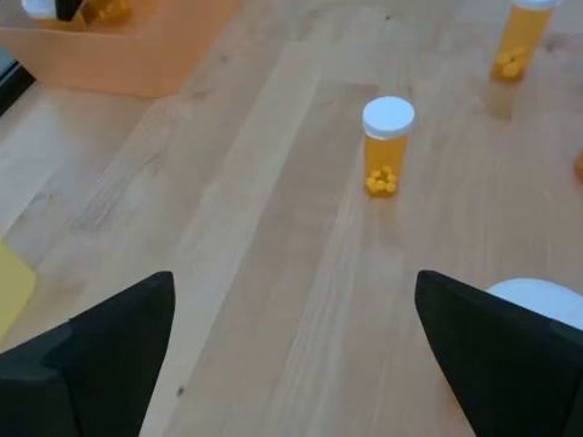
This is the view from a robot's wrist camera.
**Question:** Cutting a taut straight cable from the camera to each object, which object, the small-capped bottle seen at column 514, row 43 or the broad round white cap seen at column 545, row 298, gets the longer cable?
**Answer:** The small-capped bottle.

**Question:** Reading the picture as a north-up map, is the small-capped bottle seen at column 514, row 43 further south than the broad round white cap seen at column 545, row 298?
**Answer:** No.

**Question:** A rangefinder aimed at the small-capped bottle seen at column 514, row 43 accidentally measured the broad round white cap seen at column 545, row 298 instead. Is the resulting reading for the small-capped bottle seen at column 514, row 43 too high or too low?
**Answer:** Too low.

